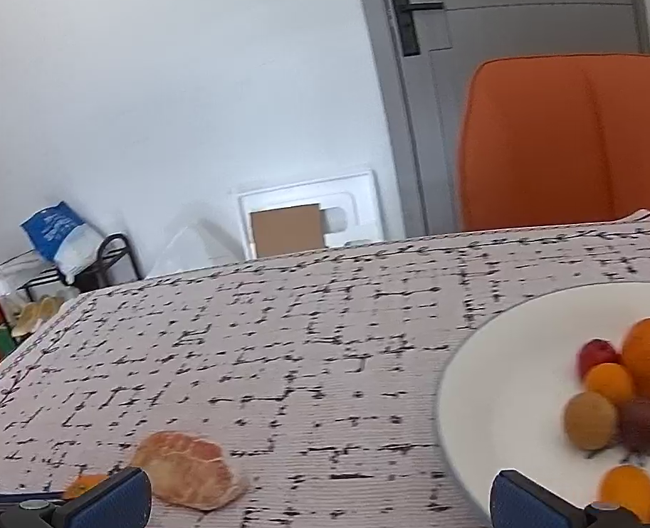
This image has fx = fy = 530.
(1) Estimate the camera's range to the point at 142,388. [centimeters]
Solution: approximately 33.9 cm
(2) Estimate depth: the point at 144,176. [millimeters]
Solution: approximately 1792 mm
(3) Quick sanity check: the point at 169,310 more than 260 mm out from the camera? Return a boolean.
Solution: true
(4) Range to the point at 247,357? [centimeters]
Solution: approximately 34.7 cm
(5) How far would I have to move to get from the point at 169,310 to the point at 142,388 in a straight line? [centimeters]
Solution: approximately 12.9 cm
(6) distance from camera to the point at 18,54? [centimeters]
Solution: approximately 167.4 cm
